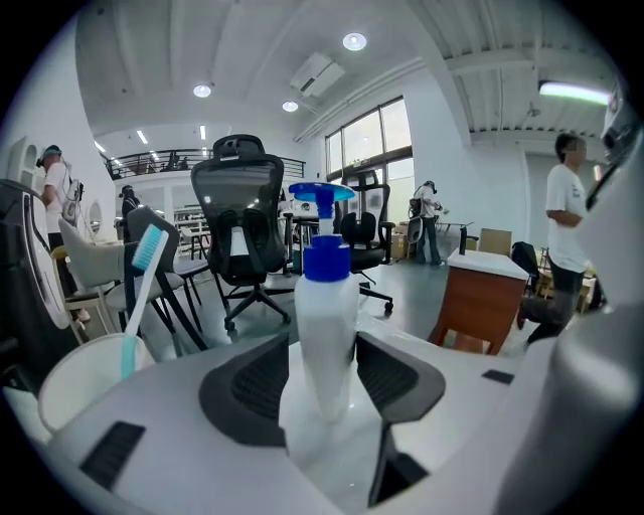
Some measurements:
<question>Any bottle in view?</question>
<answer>yes</answer>
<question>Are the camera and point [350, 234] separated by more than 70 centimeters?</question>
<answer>yes</answer>
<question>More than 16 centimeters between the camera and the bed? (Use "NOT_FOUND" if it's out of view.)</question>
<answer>NOT_FOUND</answer>
